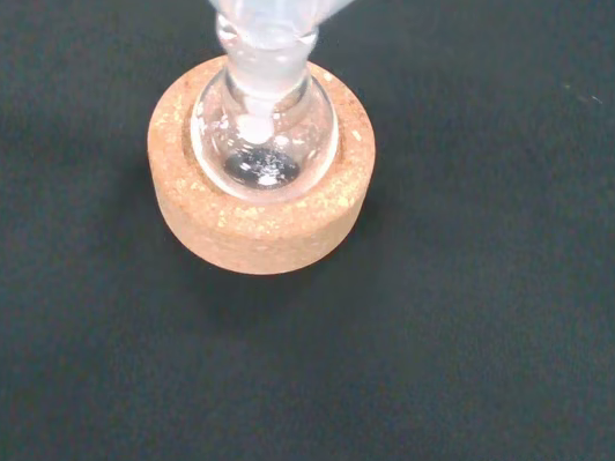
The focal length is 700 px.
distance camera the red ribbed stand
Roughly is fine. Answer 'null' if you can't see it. null
Find the distance between the spot at pixel (598, 302) and the camera. Roughly is fine. 26 cm
Need the camera-distance difference: the spot at pixel (535, 6) minus the flask bulb at (264, 143). Roughly is fine. Answer 'null' if you can't see it. 10 cm
